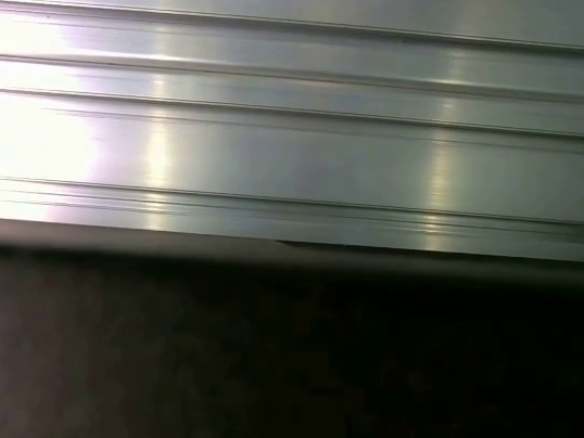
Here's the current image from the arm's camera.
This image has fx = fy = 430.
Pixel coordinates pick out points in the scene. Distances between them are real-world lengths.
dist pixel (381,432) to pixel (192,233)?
approximately 104 mm

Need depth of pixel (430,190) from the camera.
approximately 170 mm

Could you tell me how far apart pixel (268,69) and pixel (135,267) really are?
approximately 93 mm

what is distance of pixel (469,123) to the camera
approximately 172 mm

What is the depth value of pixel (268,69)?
approximately 169 mm

